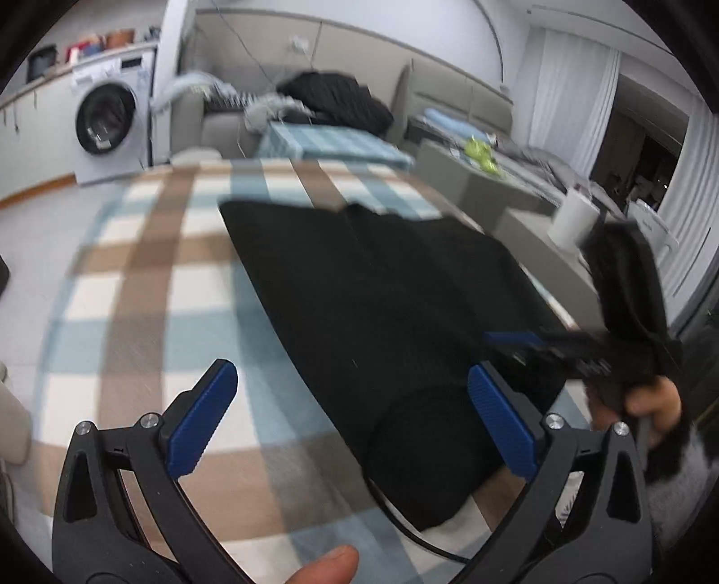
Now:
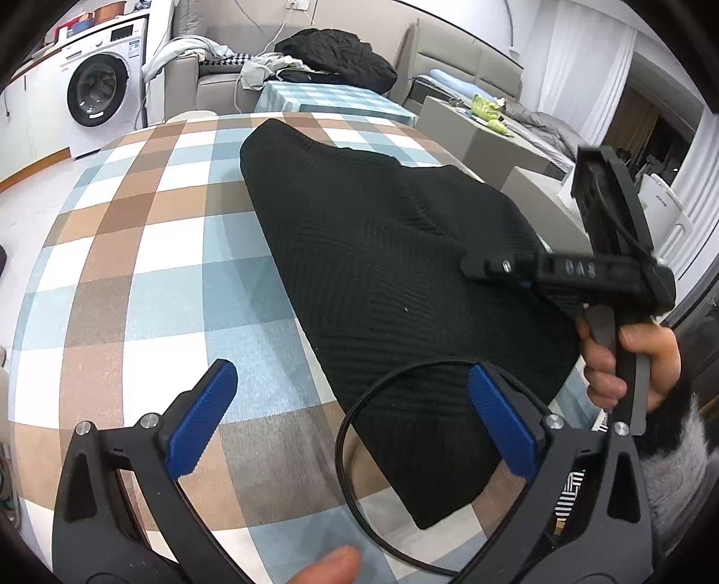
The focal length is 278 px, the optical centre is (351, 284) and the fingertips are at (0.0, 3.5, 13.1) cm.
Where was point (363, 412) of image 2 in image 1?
[361, 432]
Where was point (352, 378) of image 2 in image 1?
[349, 406]
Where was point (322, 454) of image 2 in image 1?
[323, 475]
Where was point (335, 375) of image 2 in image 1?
[332, 406]
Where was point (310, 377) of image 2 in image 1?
[310, 411]
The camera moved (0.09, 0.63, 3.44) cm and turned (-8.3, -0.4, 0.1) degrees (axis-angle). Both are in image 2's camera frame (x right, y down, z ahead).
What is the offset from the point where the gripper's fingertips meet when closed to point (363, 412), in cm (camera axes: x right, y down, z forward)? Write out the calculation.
Same point in image 1: (361, 432)
Lens distortion: too large to triangulate
Estimated depth ≈ 15.3 cm
Right of the camera ≈ 0.7 cm
Down from the camera ≈ 7.6 cm
From the fingertips = (right, down, depth) - fingertips = (0.7, 7.6, 15.3) - (0.0, 3.5, 13.1) = (0.7, 4.1, 2.2) cm
Between the fingers? no
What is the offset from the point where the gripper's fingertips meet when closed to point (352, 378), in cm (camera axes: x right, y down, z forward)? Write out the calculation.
Same point in image 1: (349, 406)
Lens distortion: too large to triangulate
Estimated depth ≈ 16.5 cm
Right of the camera ≈ 0.1 cm
Down from the camera ≈ 5.8 cm
From the fingertips = (right, down, depth) - fingertips = (0.1, 5.8, 16.5) - (0.0, 3.5, 13.1) = (0.1, 2.3, 3.4) cm
Between the fingers? no
